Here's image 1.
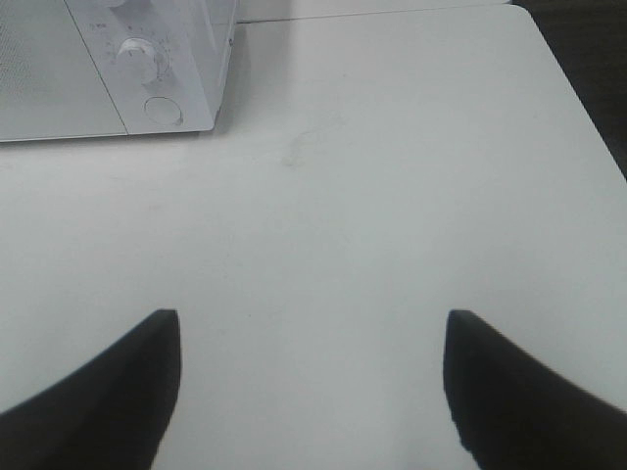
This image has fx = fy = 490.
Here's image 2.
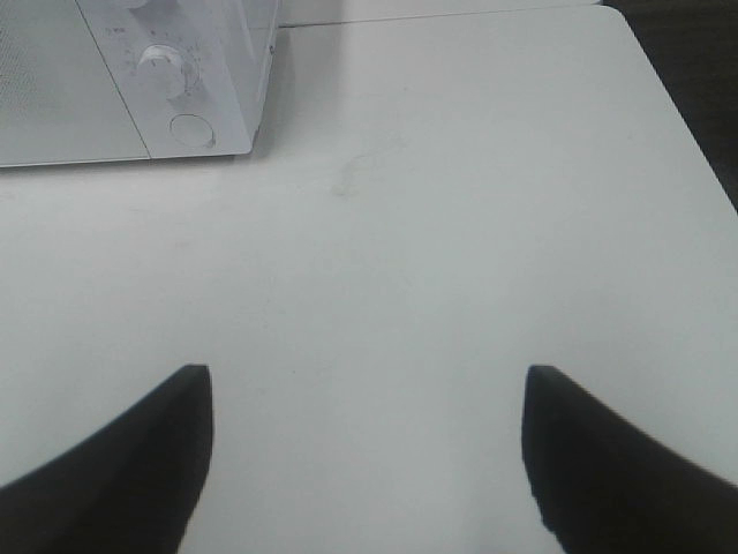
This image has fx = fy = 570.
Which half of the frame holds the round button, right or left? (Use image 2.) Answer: left
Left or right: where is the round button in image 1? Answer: left
